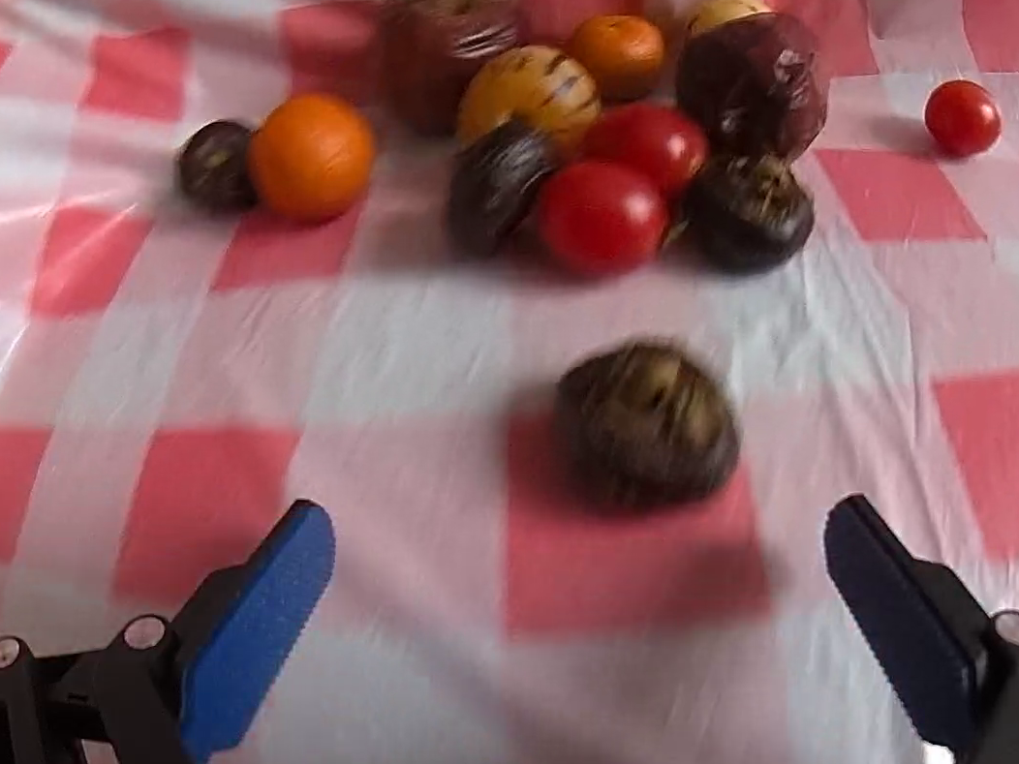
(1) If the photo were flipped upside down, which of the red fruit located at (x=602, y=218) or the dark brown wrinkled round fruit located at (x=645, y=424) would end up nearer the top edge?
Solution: the dark brown wrinkled round fruit
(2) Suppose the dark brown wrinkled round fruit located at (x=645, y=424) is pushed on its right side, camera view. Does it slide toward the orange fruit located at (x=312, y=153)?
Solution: yes
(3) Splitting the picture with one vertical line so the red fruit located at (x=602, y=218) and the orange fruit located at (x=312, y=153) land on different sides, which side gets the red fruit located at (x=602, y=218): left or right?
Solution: right
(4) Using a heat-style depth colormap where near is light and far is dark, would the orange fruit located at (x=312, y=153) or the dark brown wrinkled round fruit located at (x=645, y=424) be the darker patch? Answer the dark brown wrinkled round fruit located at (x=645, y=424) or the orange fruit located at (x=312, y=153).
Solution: the orange fruit
